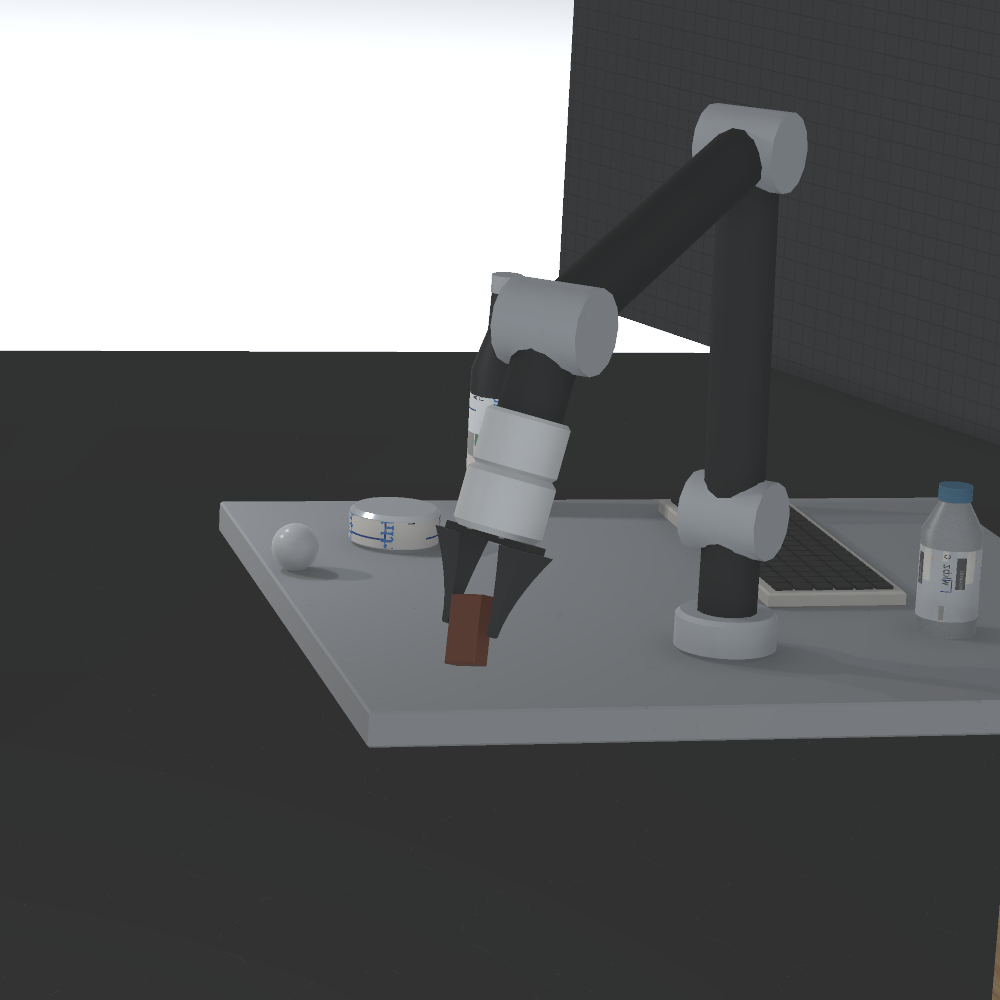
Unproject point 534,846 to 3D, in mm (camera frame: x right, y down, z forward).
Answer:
(45, 452, 5200)

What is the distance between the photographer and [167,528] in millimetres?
6769

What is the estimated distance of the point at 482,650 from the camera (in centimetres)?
300.4

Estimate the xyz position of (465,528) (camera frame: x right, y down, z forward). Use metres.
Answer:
(-0.026, 0.022, 3.021)

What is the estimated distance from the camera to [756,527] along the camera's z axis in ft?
10.96

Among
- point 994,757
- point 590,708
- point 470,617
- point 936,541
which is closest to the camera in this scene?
point 470,617

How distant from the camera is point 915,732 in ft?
10.79

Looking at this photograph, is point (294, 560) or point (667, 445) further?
point (667, 445)

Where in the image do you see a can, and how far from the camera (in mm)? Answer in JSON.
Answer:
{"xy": [394, 524], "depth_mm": 3670}

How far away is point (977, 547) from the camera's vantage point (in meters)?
3.47

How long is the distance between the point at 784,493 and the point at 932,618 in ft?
0.67

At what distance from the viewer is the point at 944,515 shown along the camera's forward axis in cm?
346.9

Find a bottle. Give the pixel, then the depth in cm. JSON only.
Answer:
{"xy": [949, 566], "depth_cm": 346.8}

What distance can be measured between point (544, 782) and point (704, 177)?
237.4cm

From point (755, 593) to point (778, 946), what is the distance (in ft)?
5.12

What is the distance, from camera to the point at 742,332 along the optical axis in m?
3.31

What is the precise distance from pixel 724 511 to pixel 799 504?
0.61m

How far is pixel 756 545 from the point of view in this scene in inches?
131.77

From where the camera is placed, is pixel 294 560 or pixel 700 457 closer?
pixel 294 560
